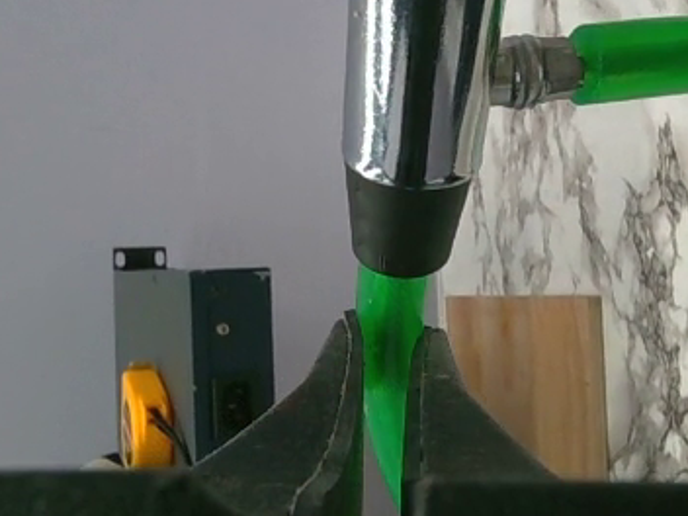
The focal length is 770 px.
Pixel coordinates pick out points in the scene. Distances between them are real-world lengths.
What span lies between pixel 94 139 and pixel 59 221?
7.7cm

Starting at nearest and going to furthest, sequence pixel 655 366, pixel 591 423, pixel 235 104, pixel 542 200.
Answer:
1. pixel 655 366
2. pixel 591 423
3. pixel 542 200
4. pixel 235 104

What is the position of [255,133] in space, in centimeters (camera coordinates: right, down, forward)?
(-8.3, -11.8, 74.3)

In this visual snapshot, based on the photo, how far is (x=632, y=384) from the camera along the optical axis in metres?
0.530

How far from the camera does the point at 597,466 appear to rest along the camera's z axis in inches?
22.00

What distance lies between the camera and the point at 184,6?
72.1 centimetres

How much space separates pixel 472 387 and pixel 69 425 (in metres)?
0.353

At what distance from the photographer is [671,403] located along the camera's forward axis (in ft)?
1.625

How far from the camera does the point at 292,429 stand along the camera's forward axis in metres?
0.094

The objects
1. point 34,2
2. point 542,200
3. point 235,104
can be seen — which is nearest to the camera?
point 542,200

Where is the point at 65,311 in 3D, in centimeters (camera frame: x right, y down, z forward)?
(-23.1, 4.5, 67.0)

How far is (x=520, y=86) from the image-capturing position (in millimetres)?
106

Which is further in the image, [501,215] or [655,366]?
[501,215]

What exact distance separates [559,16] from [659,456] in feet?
1.134

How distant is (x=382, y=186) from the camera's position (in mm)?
110

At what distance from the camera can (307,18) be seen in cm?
76.9

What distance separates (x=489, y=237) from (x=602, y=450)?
0.228 m

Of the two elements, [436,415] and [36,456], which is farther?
[36,456]

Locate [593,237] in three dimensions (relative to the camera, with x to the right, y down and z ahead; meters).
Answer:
(0.190, -0.016, 0.567)

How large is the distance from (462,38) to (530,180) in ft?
1.860

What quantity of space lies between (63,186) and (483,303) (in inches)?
14.94

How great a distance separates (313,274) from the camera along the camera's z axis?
761 mm

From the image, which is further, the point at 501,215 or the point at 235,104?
the point at 235,104
